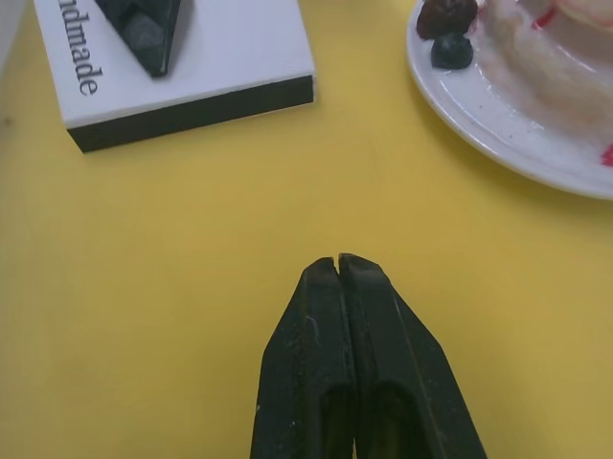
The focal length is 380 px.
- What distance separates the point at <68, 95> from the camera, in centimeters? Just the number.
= 11.6
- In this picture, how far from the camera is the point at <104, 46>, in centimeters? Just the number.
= 12.1
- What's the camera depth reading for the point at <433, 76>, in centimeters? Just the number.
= 12.7
